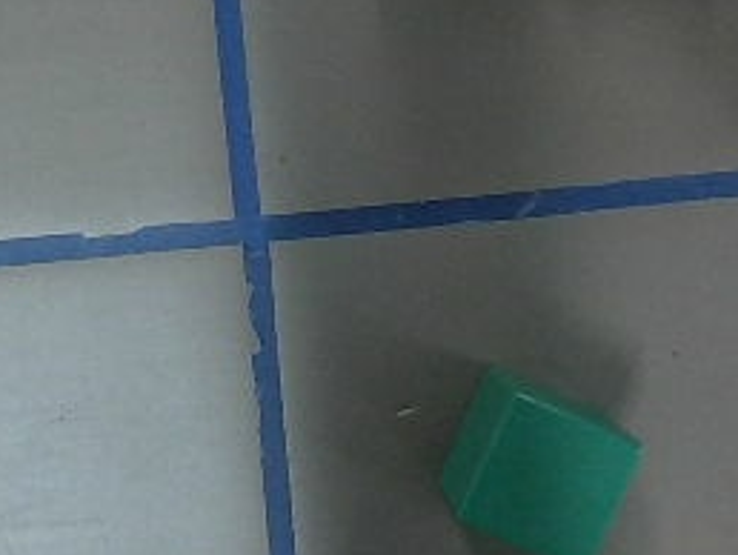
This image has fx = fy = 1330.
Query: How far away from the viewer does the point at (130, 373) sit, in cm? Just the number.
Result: 49.5
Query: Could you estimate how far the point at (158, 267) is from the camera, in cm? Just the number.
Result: 49.1
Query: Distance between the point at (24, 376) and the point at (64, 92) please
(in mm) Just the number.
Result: 108
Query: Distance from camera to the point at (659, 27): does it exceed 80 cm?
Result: No
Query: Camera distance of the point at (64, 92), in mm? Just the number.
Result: 479
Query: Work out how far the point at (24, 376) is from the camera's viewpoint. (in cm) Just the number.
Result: 49.1
